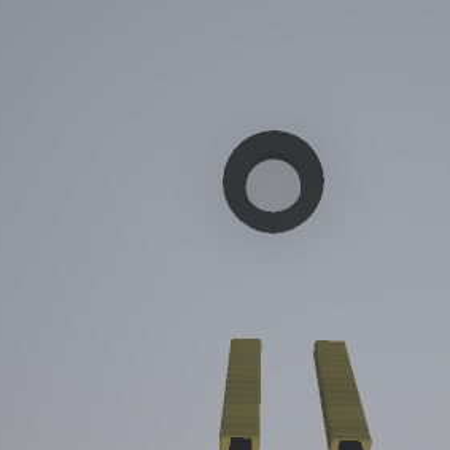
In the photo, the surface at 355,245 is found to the right of the gripper.
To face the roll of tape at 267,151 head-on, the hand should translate 7 millimetres to the left and 45 millimetres up.
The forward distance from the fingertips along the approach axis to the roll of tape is 104 millimetres.
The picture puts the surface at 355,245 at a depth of 227 millimetres.
